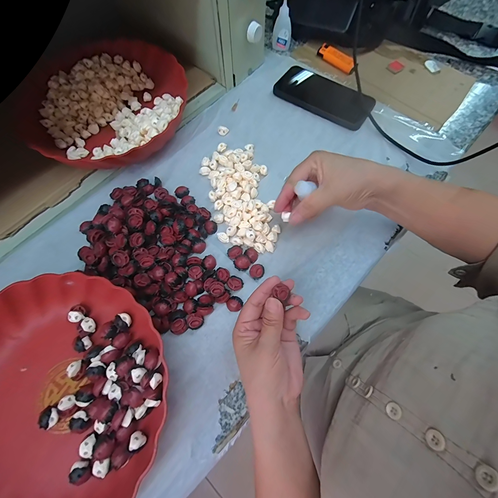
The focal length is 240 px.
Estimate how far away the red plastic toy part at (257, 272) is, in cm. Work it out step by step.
Opposite edges: (256, 263), (256, 280)
True size across the line of sight ≈ 2.1 cm
Size in the image = 280 - 263 = 17 px
Depth = focal length * true size / size in the image = 240 * 2.1 / 17 = 29.6 cm
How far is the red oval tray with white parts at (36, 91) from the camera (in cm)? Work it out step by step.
Opposite edges: (15, 105), (185, 105)
True size across the line of sight ≈ 26.6 cm
Size in the image = 185 - 15 = 170 px
Depth = focal length * true size / size in the image = 240 * 26.6 / 170 = 37.6 cm
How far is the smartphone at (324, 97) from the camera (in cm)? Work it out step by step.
Opposite edges: (279, 78), (366, 116)
True size across the line of sight ≈ 16.3 cm
Size in the image = sqrt((366 - 279)^2 + (116 - 78)^2) = 95 px
Depth = focal length * true size / size in the image = 240 * 16.3 / 95 = 41.2 cm
